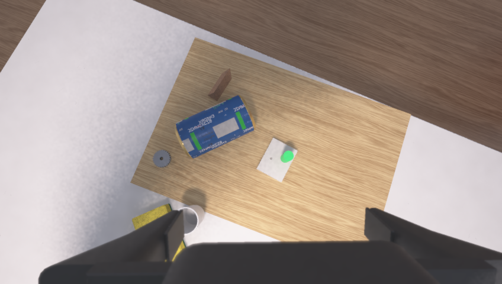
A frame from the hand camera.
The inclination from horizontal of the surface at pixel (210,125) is 6°.
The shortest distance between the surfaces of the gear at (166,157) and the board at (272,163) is 152 millimeters.
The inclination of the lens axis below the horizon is 81°.
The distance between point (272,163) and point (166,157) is 186 millimeters.
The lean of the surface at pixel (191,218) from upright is 90°.
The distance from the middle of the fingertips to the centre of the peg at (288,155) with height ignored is 80 millimeters.
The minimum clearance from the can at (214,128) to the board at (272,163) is 37 millimeters.
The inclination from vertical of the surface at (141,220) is 90°.
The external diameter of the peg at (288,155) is 17 millimeters.
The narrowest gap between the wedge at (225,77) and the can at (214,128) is 18 millimeters.
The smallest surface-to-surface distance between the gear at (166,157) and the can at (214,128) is 34 millimeters.
